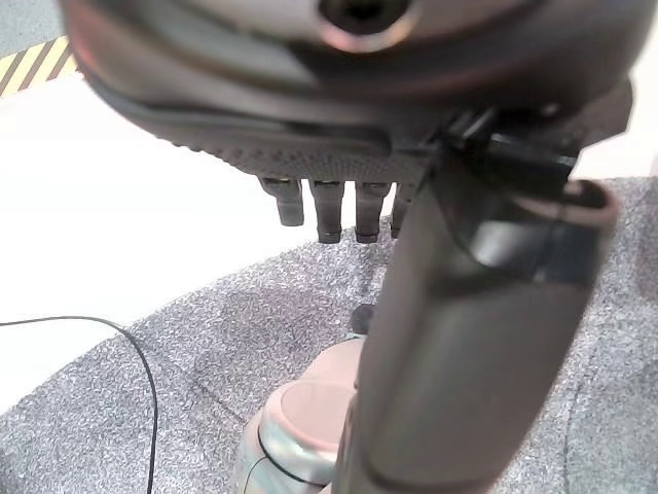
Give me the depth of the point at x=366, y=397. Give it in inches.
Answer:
The point at x=366, y=397 sits about 3.1 inches away.
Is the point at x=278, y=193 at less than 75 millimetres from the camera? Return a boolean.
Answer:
False
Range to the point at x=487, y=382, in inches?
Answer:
Its depth is about 2.4 inches.
